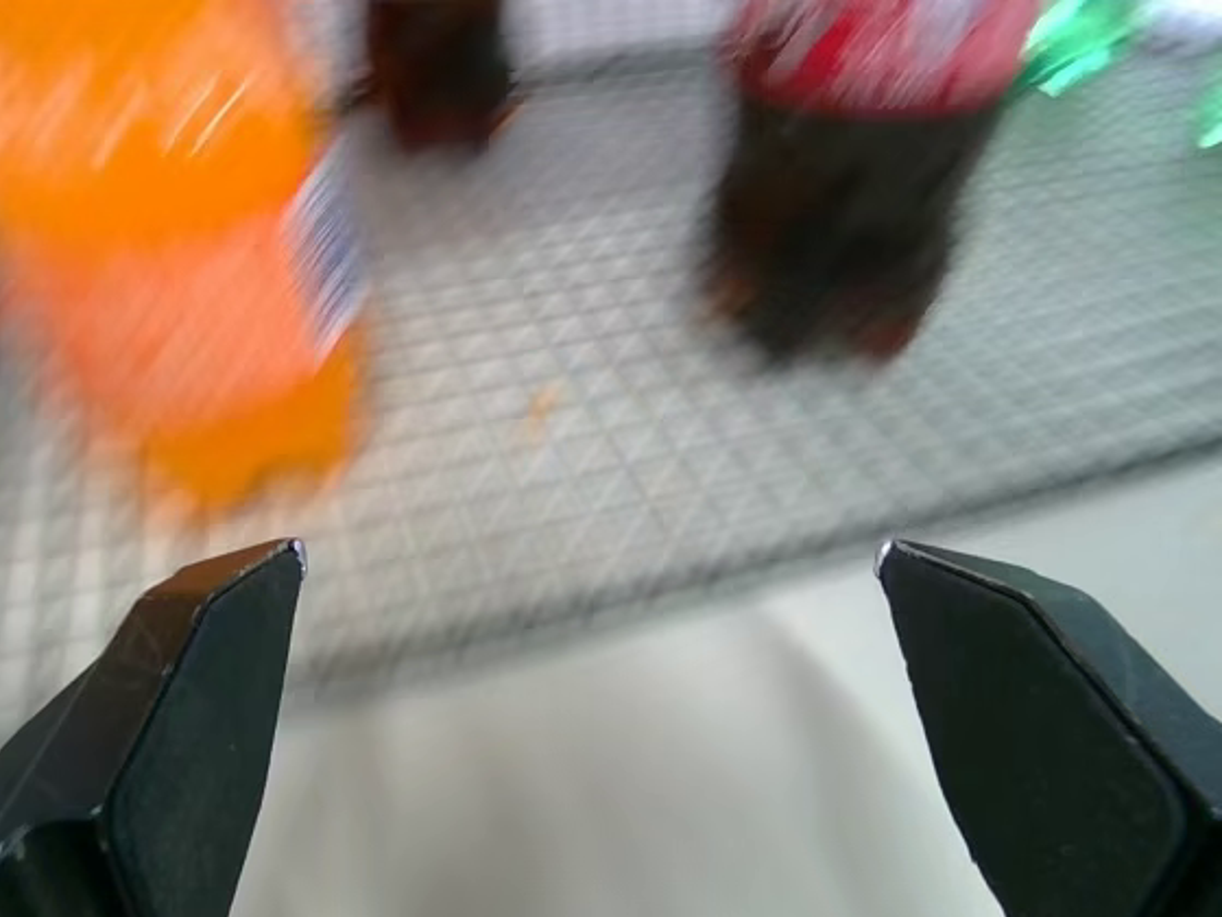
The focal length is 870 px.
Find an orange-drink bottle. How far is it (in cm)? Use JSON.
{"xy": [142, 147], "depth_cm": 13.3}
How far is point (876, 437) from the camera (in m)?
0.199
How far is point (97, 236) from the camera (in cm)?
14.1
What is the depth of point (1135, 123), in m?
0.316
